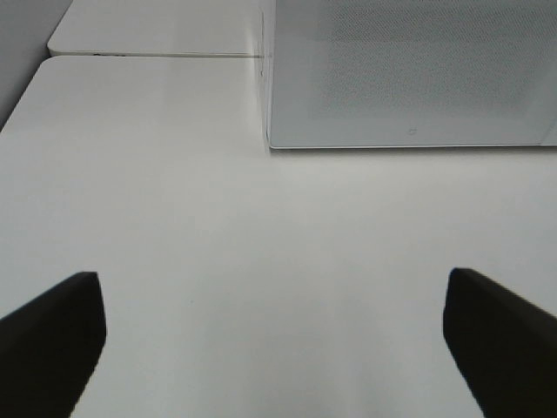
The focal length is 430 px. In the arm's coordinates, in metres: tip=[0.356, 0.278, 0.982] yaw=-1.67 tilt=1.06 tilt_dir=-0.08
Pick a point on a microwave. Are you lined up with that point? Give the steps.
Microwave: pixel (410, 75)
Where the gripper would land if lowered vertically: below the image
Gap right in the image ≈ 0.140 m
Gap up in the image ≈ 0.331 m
Image right, in the arm's axes = (cos(yaw), sin(yaw)) = (cos(-1.67), sin(-1.67)) = (-0.099, -0.995)
Image up, in the arm's axes = (-sin(yaw), cos(yaw)) = (0.995, -0.099)
Move = gap right · image right + gap up · image up = 0.140 · (-0.099, -0.995) + 0.331 · (0.995, -0.099) = (0.315, -0.172) m
Target = tip + move = (0.356, 0.278) + (0.315, -0.172) = (0.671, 0.106) m
Distance to move = √(0.315² + (-0.172)²) = 0.359 m
Lined up (within 0.02 m)? 0.359 ≥ 0.02, so no
